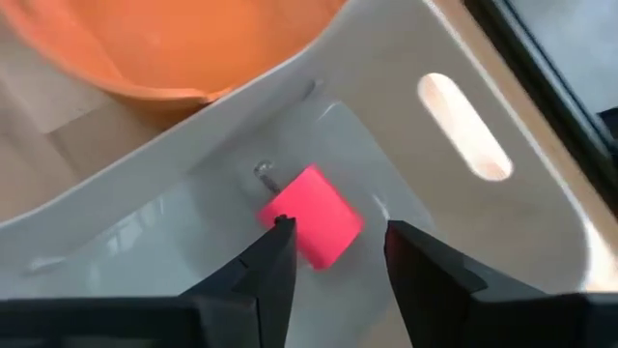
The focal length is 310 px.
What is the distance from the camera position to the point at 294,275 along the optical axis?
0.096 m

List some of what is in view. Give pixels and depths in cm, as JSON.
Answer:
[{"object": "pink cube", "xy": [311, 229], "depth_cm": 13.6}]

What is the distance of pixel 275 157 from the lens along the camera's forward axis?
0.173 metres

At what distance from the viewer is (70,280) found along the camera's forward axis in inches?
5.47

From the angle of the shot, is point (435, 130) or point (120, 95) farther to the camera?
point (435, 130)

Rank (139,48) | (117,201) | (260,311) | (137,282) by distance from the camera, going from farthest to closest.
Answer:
(139,48), (137,282), (117,201), (260,311)

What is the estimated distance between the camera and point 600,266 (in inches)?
8.74

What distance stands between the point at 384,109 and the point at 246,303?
143 millimetres

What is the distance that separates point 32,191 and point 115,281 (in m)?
0.056

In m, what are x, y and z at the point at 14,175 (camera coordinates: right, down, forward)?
(-0.136, 0.000, 0.141)

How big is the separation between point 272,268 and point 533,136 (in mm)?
241

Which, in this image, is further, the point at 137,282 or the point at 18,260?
the point at 137,282

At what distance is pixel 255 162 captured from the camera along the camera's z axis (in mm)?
169

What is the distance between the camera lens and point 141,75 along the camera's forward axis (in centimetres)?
16.4

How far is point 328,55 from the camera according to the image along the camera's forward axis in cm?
14.5

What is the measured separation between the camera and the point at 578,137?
0.757 feet

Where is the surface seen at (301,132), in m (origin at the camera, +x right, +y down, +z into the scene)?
(-0.007, -0.024, 0.180)

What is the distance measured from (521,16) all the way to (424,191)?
0.175 m
